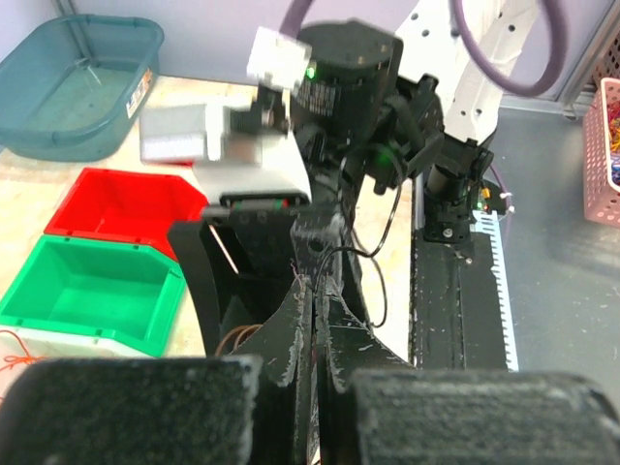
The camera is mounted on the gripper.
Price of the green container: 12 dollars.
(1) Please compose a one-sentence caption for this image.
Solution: Black and white robotic equipment stands beside several colourful containers on a pale work surface.
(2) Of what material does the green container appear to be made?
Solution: Plastic
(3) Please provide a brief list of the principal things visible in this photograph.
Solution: Robotic equipment, black cables, red and green trays, teal bin, pink basket
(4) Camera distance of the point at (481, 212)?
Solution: The point at (481, 212) sits about 65.7 centimeters away.
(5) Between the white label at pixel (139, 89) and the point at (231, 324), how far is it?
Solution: Straight line: 66.9 centimeters.
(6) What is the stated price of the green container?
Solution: The stated price of the green container is 12 dollars.
